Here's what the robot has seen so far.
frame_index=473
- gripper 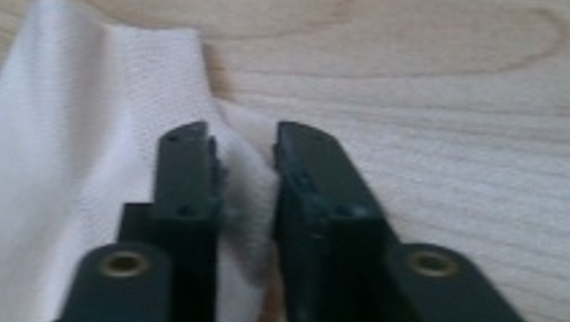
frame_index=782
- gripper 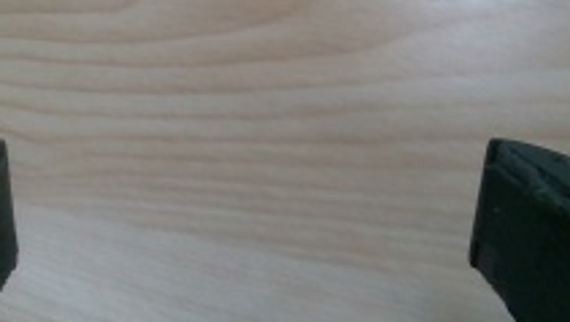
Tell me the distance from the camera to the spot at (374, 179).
14.1 cm

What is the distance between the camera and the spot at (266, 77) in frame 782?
16.2 cm

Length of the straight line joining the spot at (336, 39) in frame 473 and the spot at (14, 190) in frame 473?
7.4 cm

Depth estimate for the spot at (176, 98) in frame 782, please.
15.9 cm

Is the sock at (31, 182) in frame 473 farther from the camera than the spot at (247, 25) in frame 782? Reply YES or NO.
NO

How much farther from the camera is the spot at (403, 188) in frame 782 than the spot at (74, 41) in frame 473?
3.1 cm

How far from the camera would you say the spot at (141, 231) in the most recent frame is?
13.6 cm

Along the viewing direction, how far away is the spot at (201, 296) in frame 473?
7.2 cm

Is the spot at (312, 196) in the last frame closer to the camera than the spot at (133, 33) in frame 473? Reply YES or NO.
NO

